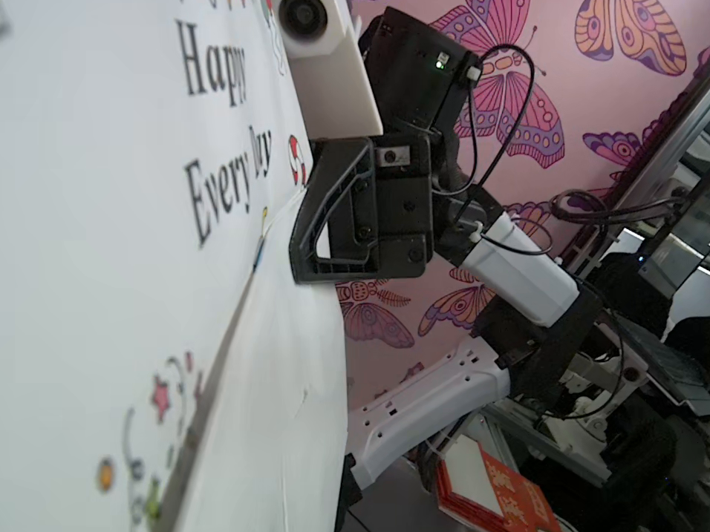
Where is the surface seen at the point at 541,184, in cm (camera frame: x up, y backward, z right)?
(11.1, -72.8, 26.7)

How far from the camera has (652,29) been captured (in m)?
0.664

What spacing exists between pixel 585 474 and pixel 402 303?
80.5 cm

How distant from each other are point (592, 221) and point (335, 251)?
0.581 meters

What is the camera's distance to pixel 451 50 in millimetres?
295

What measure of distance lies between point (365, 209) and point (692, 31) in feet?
2.147

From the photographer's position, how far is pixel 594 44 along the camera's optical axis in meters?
0.671

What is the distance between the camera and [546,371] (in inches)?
20.66

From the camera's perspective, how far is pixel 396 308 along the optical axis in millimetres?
797

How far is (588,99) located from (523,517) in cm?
64.2

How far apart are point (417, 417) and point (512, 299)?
15.4cm

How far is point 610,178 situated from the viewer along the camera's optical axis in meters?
0.723

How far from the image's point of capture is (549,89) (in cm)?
68.9

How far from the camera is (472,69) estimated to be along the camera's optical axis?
30.7 centimetres

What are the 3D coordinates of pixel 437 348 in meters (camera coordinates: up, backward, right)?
(-0.127, -0.821, 0.134)

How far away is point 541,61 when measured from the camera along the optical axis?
2.224 ft

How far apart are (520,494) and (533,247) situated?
2.110 ft

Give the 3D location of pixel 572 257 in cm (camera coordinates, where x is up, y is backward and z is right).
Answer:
(1.3, -75.3, 32.5)
